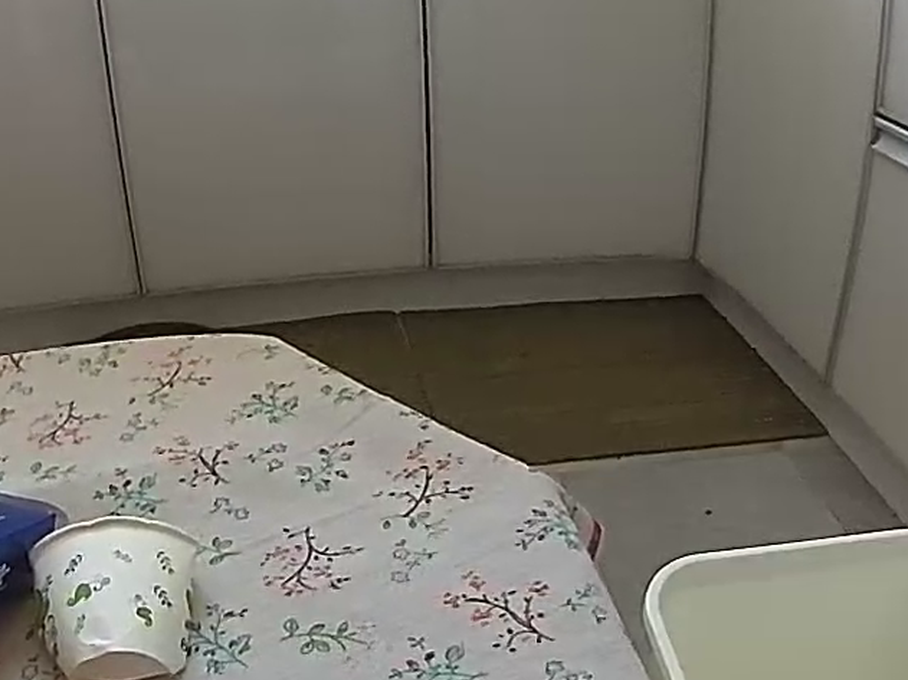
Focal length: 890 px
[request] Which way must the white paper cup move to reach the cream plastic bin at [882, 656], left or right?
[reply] Right.
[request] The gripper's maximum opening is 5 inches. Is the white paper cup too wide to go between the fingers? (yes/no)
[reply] No.
